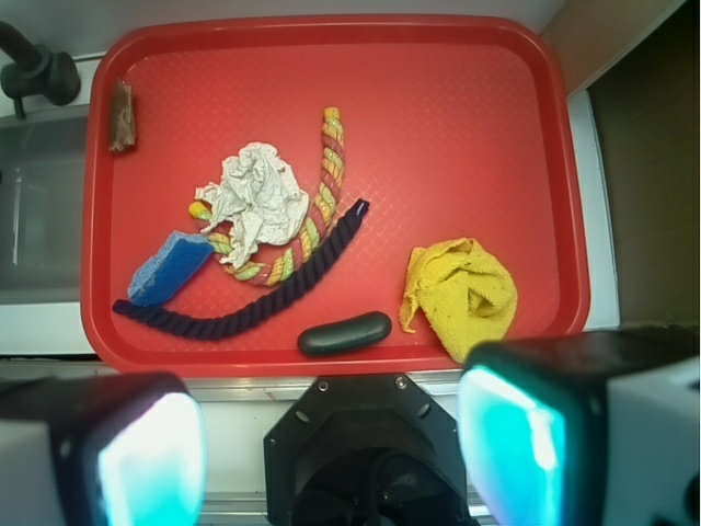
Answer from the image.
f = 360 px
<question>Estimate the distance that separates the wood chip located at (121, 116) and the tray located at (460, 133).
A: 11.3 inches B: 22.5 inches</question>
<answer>A: 11.3 inches</answer>
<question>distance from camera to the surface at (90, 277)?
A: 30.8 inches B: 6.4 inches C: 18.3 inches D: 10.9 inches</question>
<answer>D: 10.9 inches</answer>
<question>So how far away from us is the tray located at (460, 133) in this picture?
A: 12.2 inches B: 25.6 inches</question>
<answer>A: 12.2 inches</answer>
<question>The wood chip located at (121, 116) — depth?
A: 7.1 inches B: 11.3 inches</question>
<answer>B: 11.3 inches</answer>
